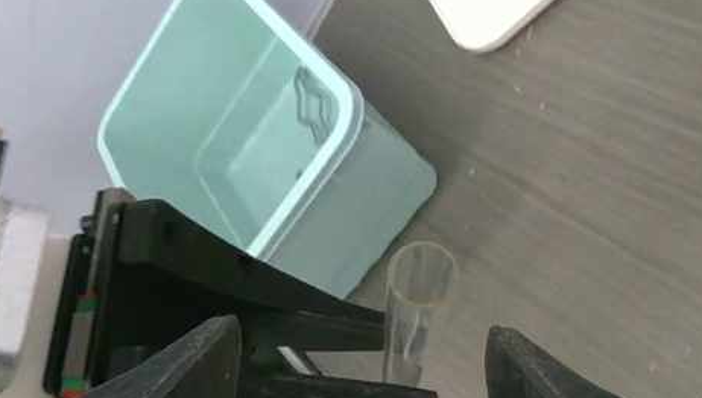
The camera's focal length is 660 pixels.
nearer item, the point at (278, 231) vs the point at (506, 26): point at (278, 231)
camera depth of the point at (480, 85) (centimetres): 54.7
depth of the point at (275, 167) (centimetres): 67.6
the point at (494, 75) ↔ the point at (50, 93) distance (centimetres): 43.5
the point at (50, 93) camera distance (centimetres): 67.2
the point at (549, 122) depth from viewpoint (centimetres): 49.5
the point at (494, 75) range from camera (centimetres): 54.1
range the point at (549, 122) to the point at (506, 26) (centimetres): 9.2
